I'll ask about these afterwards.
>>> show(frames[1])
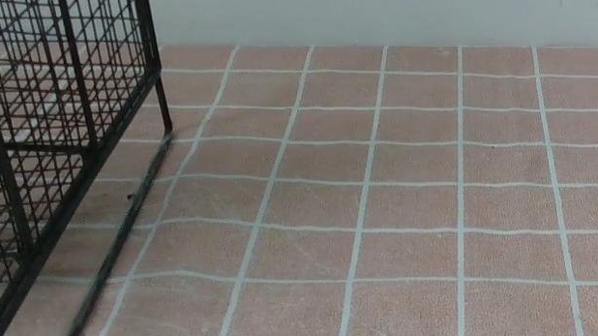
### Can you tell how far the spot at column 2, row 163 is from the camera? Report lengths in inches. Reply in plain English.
About 13.4 inches.

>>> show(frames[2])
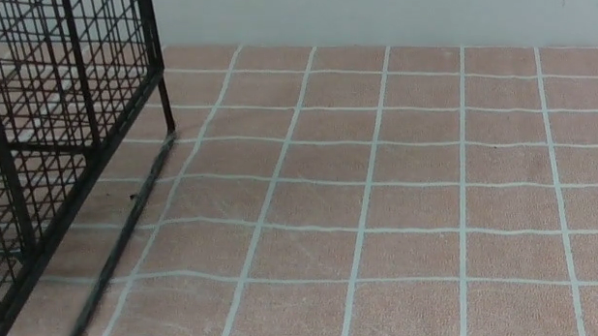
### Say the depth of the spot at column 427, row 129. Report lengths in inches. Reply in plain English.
I'd estimate 20.2 inches.

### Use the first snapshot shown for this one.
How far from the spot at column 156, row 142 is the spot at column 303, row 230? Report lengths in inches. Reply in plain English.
roughly 4.9 inches

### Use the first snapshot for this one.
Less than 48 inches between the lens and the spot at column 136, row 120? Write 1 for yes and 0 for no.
1

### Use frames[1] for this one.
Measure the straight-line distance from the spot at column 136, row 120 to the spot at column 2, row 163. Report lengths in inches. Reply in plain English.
Looks like 8.0 inches.

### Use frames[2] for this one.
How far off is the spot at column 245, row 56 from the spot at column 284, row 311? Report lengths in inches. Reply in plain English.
approx 10.4 inches

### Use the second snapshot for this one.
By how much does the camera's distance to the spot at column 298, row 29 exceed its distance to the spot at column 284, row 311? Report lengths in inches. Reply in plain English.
About 9.3 inches.

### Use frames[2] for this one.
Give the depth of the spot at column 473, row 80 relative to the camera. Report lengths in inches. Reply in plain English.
It's 22.1 inches away.

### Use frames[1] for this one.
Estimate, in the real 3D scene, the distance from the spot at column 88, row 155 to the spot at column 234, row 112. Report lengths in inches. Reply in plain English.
My estimate is 5.4 inches.

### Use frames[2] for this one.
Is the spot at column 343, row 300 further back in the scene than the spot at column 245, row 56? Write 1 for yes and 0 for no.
0

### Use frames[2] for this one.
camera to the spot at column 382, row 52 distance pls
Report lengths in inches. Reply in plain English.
Looks like 23.8 inches.

